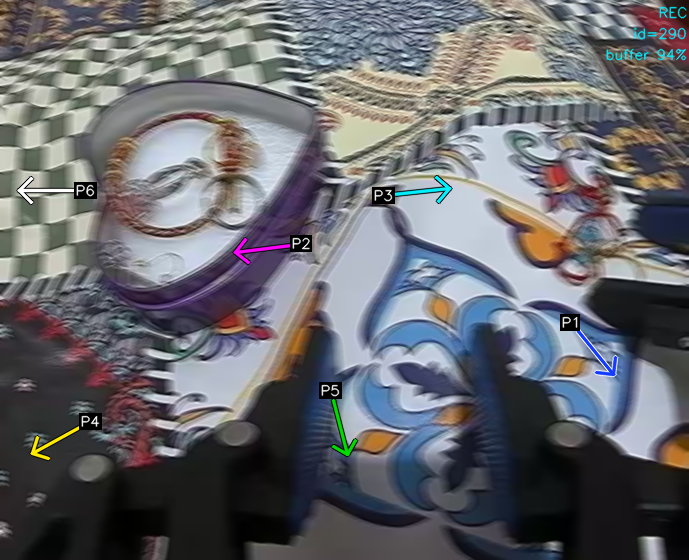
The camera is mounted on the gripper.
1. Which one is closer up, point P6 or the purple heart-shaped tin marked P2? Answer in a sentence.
The nearer to the camera, of point P6 and the purple heart-shaped tin marked P2, is the purple heart-shaped tin marked P2.
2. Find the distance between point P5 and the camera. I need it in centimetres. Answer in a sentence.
Point P5 sits 12.5 centimetres from the camera.
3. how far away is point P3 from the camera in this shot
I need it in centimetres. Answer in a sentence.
The depth of point P3 is 16.8 centimetres.
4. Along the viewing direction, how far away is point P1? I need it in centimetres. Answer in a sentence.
The depth of point P1 is 13.1 centimetres.
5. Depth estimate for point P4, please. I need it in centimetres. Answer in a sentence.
Point P4 is at a depth of 14.2 centimetres.
